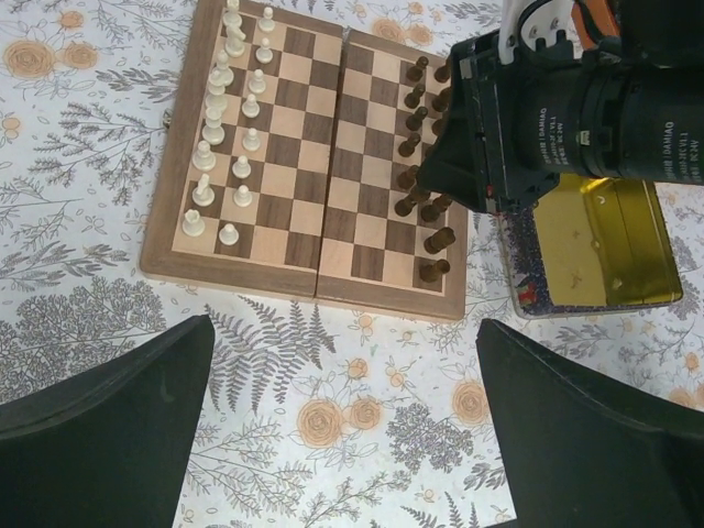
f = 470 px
**Is the dark pawn at <411, 101> less than 70 centimeters from where the fingers end?**
yes

**Which way to the wooden board at <376, 255> from the tool tip, left or right?**
right

